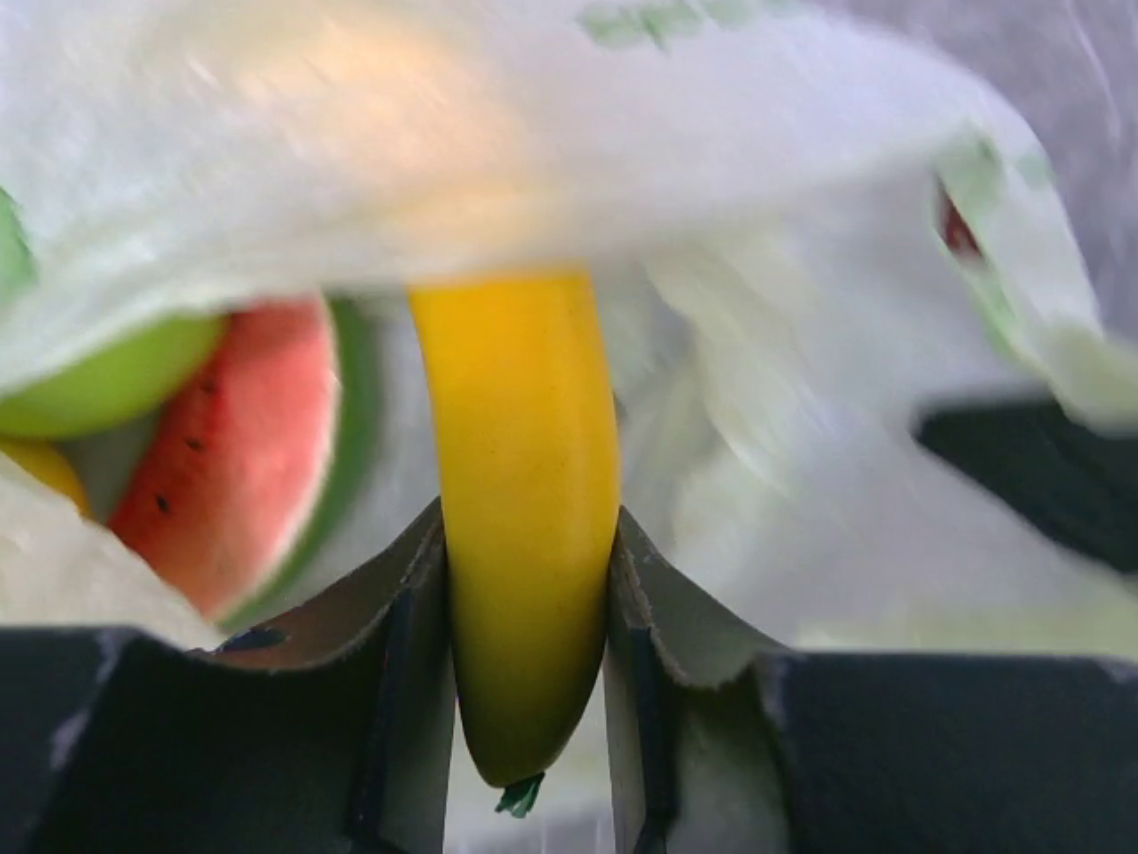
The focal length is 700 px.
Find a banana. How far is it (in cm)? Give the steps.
Position in the image: (511, 346)
Edges: (446, 537), (615, 516)
Span in the image = √((615 - 446)² + (537 - 516)²) = 170 px
Physical span ≈ 2.9 cm
Distance = focal length · physical span / span in the image = 700 · 2.9 / 170 = 11.9 cm
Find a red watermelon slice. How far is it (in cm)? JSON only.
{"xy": [246, 475], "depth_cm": 21.5}
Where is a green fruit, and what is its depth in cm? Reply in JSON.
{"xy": [128, 378], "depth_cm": 19.5}
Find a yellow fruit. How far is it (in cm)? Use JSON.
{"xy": [38, 458], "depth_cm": 20.2}
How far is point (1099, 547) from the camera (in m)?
0.182
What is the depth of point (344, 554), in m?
0.252
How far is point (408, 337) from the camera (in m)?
0.252
